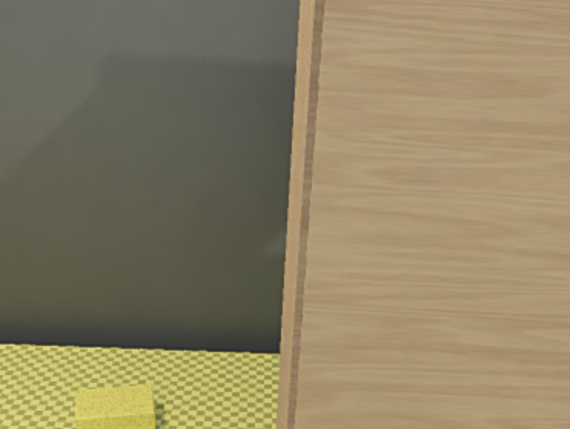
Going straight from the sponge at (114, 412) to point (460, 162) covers 63.6 cm.
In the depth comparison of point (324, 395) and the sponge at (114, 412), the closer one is point (324, 395).
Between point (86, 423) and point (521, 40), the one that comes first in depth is point (521, 40).
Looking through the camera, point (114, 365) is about 99.2 cm away.
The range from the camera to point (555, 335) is 36.8 cm.
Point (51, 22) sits 90.6 cm from the camera.
